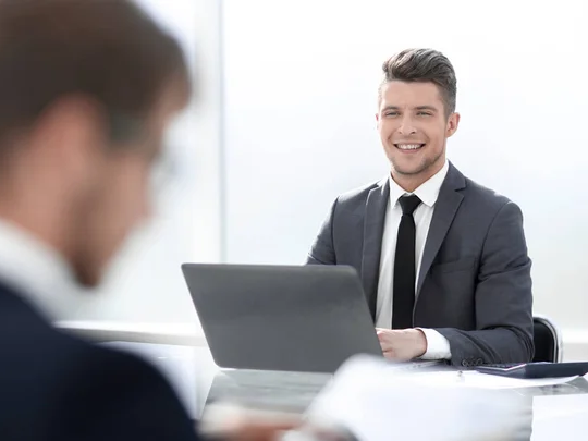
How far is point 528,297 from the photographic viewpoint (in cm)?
283

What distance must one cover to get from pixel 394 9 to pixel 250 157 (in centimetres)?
114

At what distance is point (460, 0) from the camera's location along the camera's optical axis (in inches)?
192

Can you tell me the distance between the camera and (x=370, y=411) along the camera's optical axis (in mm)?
1011

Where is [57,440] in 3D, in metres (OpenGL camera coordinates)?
(-0.17, -0.15, -0.64)

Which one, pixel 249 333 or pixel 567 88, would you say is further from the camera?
pixel 567 88

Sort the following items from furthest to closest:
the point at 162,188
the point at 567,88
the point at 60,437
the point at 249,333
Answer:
the point at 567,88 → the point at 249,333 → the point at 162,188 → the point at 60,437

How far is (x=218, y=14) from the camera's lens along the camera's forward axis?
5.30 m

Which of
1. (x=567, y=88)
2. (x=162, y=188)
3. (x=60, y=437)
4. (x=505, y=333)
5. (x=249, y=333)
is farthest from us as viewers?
(x=567, y=88)

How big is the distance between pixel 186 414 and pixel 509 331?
2140 millimetres

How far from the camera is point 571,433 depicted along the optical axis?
1764 millimetres

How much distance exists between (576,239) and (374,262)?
7.07 ft

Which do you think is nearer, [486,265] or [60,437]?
[60,437]

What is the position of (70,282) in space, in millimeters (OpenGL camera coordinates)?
(-173, -48, -711)

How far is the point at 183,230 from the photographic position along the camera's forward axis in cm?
525

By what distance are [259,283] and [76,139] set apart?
1425 mm

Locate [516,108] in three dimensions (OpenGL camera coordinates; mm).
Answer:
(1160, 584, -4813)

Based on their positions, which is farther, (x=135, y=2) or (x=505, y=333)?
(x=505, y=333)

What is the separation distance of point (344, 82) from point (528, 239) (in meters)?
1.31

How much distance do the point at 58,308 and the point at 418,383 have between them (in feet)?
1.59

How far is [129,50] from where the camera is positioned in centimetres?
72

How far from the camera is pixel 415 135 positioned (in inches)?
123

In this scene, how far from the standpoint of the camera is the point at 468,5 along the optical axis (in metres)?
4.87
